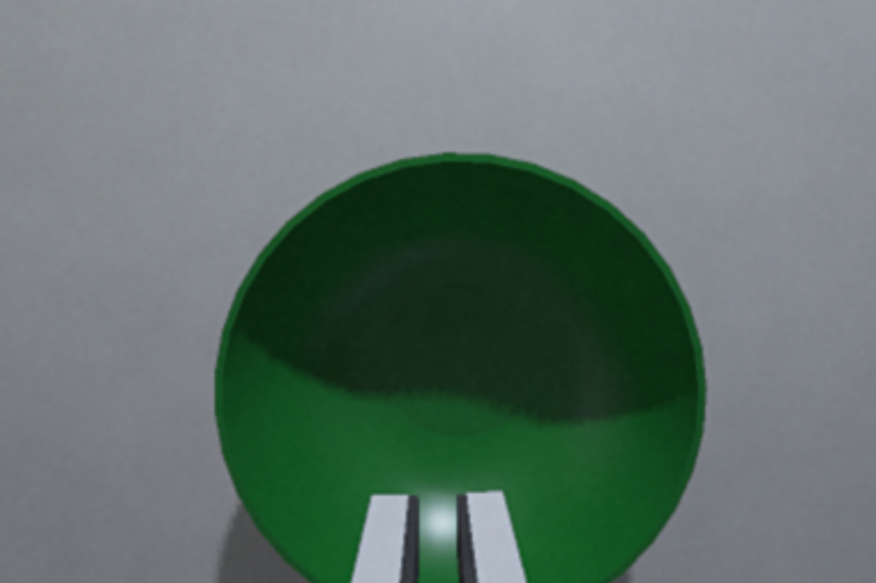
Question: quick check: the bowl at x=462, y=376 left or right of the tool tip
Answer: right

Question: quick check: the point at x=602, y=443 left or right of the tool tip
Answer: right

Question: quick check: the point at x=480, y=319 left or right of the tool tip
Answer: right

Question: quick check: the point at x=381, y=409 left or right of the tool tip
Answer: left

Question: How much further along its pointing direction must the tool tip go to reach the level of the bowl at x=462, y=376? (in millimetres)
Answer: 136 mm

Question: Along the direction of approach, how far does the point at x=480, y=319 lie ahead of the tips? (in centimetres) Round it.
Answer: 13 cm

